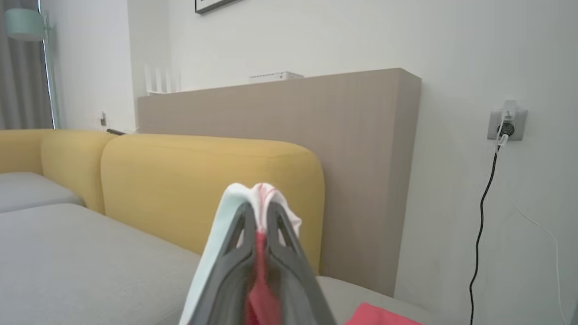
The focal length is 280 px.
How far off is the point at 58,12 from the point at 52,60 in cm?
47.8

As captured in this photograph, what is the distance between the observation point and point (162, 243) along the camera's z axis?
0.851 metres

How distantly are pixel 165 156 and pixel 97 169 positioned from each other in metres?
0.673

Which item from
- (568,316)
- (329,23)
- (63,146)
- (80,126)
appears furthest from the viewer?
(80,126)

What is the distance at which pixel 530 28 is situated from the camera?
2.856 ft

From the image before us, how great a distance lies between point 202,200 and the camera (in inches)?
34.07

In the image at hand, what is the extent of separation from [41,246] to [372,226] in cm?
101.8

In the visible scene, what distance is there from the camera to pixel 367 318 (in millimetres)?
464

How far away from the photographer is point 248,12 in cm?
144.9

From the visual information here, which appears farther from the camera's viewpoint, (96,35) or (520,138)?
(96,35)

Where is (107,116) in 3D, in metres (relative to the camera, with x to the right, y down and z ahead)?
(-1.308, -0.339, 1.916)

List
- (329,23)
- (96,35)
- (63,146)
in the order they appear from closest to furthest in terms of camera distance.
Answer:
1. (329,23)
2. (63,146)
3. (96,35)

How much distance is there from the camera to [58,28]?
2.319m

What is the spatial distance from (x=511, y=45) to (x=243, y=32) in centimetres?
110.8

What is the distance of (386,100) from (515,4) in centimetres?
47.4

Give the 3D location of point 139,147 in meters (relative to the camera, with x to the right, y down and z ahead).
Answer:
(-0.635, -0.064, 1.143)

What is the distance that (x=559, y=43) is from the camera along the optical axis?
2.742 feet

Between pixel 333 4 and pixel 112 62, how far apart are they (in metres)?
1.451

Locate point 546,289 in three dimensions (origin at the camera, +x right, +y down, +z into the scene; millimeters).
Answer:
(799, 392, 881)

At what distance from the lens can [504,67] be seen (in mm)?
911

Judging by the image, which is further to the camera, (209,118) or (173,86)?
(173,86)

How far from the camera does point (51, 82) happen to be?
260.3 centimetres

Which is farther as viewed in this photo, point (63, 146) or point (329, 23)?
point (63, 146)
